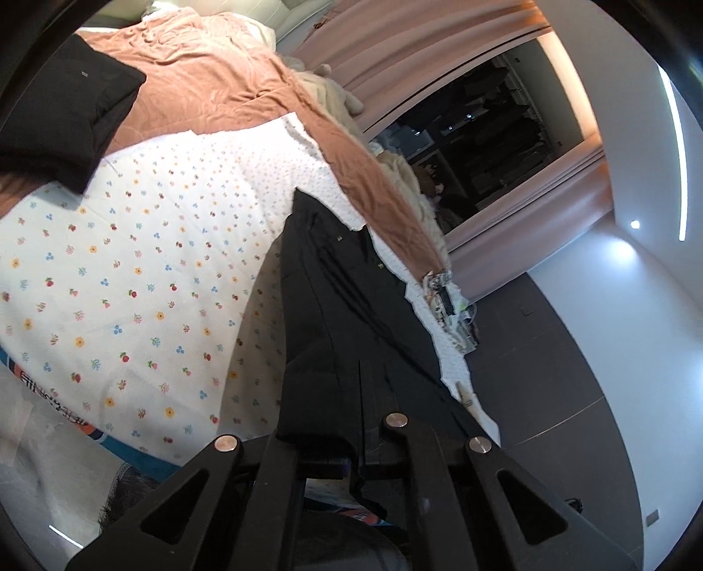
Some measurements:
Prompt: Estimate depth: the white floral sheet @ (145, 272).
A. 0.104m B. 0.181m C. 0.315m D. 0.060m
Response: B

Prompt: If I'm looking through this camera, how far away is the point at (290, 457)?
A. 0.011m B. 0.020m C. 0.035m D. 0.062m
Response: D

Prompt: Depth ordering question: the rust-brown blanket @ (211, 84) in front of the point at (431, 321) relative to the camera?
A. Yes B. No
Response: A

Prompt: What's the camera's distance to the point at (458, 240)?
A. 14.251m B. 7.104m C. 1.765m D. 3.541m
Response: C

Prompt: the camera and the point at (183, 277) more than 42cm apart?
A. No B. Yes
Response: A

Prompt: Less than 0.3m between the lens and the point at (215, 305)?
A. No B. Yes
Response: B

